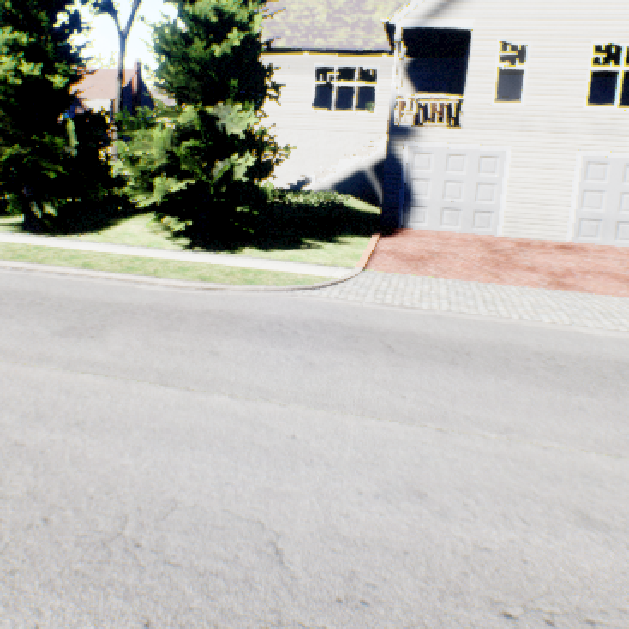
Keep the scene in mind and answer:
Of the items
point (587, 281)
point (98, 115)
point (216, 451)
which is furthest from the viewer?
point (98, 115)

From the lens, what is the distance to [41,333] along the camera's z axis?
25.1ft

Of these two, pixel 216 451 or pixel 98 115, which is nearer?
pixel 216 451

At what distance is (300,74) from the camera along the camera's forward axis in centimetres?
2294

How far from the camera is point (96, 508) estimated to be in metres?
4.18

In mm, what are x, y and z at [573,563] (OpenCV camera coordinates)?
(1737, 1630, 3970)

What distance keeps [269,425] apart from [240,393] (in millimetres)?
787

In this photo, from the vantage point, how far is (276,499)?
14.5 feet

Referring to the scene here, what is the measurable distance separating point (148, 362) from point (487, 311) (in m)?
6.31

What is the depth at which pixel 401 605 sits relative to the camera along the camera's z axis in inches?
139

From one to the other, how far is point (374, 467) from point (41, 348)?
460 cm

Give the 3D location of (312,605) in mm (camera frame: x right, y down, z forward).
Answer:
(-10, 1662, 3475)

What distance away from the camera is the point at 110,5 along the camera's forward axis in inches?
1298

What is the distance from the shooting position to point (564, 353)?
820 centimetres

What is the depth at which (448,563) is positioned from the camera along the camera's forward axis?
389 cm

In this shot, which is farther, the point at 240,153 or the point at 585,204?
the point at 585,204

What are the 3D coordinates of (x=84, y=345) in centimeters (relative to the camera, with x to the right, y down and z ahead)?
(-300, 36, 729)

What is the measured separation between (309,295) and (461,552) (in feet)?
23.0

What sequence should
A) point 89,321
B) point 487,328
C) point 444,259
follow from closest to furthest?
point 89,321 → point 487,328 → point 444,259

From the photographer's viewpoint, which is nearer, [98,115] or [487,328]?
[487,328]

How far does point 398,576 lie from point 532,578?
869mm

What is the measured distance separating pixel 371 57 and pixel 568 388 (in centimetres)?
1934

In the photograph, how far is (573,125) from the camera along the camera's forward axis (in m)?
16.9
